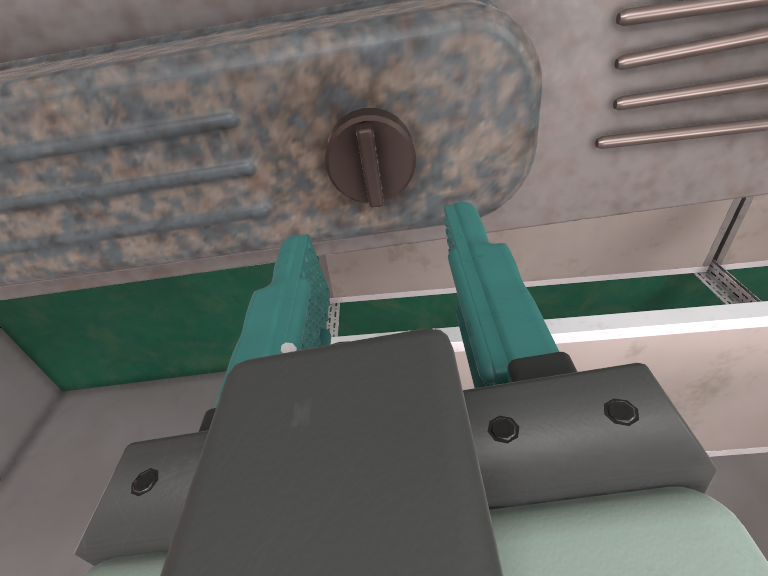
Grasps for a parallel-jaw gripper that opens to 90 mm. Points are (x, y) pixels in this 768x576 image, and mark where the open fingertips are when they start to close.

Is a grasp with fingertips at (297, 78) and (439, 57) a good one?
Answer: No

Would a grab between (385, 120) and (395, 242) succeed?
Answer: No

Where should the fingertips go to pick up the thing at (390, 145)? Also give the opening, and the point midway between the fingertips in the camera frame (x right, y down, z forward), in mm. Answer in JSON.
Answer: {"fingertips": [[306, 153], [434, 150]], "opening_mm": 70, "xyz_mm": [-7, -74, 231]}

